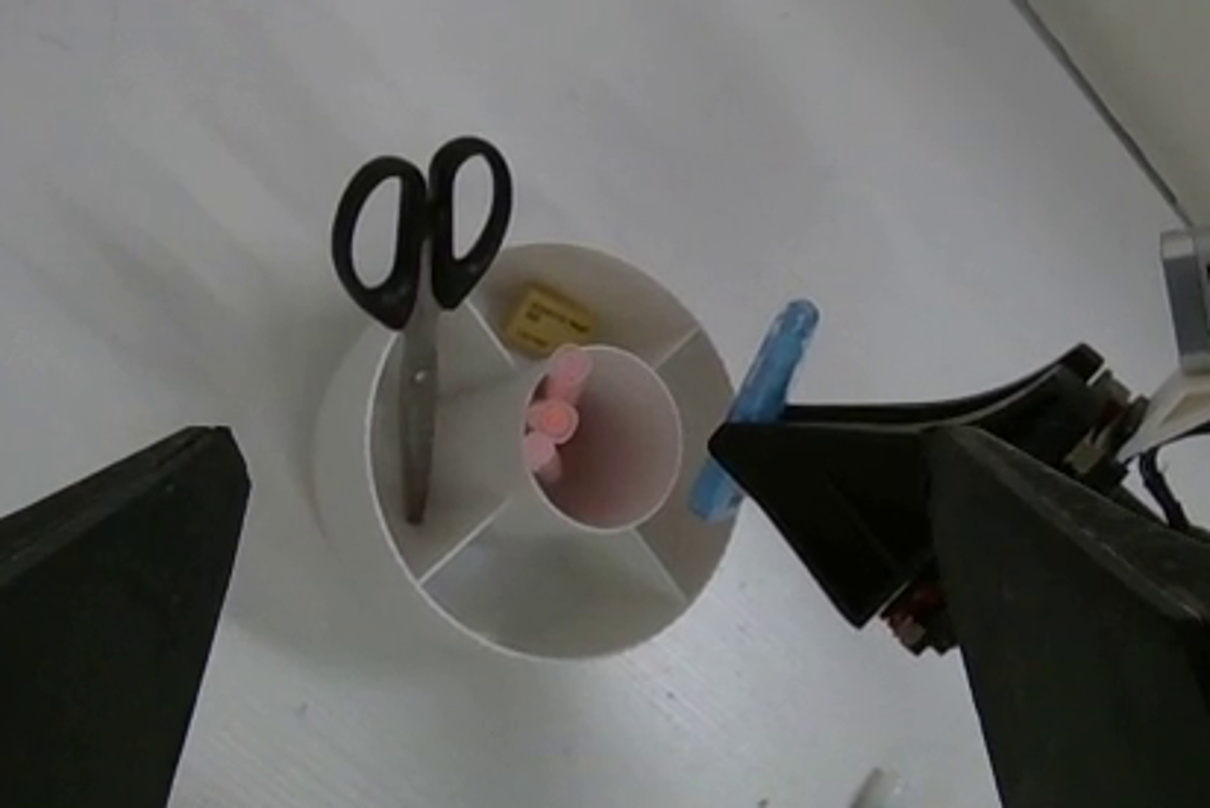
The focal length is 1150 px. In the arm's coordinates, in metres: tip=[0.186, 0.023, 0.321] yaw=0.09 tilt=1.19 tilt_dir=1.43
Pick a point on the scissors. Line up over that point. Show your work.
Scissors: at (427, 280)
Where the gripper would land: (182, 552)
Gap right in the image: about 0.053 m
Gap up in the image: about 0.083 m
Image right, in the arm's axes = (cos(yaw), sin(yaw)) = (cos(0.09), sin(0.09)) = (0.996, 0.090)
Image up, in the arm's axes = (-sin(yaw), cos(yaw)) = (-0.090, 0.996)
Move = gap right * image right + gap up * image up = 0.053 * (0.996, 0.090) + 0.083 * (-0.090, 0.996) = (0.045, 0.087) m
Target = tip + move = (0.186, 0.023) + (0.045, 0.087) = (0.231, 0.110) m
Length of the move = sqrt(0.045^2 + 0.087^2) = 0.098 m
Lined up before moving (within 0.02 m)? 0.098 >= 0.02, so no
